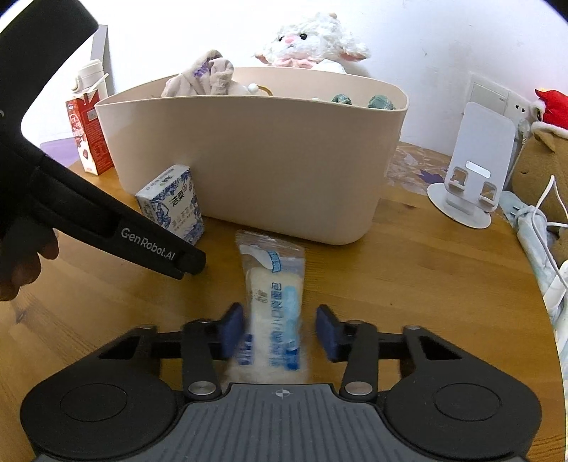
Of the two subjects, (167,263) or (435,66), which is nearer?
(167,263)

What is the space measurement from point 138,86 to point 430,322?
36.1 cm

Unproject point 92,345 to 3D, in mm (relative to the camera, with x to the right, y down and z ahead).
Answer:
(-127, 65, 137)

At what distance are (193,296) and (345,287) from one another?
106 millimetres

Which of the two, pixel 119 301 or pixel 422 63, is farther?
pixel 422 63

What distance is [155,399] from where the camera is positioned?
49 millimetres

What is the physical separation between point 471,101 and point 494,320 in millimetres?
368

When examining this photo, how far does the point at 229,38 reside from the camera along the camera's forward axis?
35.5 centimetres

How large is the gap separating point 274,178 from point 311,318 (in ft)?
0.304

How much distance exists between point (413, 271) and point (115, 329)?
22.6 cm

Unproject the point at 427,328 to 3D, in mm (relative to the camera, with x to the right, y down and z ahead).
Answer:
(101, 54, 156)

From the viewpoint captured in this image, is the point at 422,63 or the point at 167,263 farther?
the point at 422,63

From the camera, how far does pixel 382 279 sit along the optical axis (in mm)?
186

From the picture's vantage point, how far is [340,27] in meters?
0.256

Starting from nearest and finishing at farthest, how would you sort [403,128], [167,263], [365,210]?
[167,263] → [365,210] → [403,128]

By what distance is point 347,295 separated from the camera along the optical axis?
176 mm

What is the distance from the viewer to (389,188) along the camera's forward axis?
278 millimetres

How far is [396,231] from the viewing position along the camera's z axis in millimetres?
224

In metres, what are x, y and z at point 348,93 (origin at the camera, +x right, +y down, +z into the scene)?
(0.081, -0.187, 0.270)

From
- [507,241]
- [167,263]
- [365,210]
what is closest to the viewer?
[167,263]

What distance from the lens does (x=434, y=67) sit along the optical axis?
298 mm

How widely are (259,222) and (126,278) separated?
4.51 inches

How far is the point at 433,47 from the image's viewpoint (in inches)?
10.80
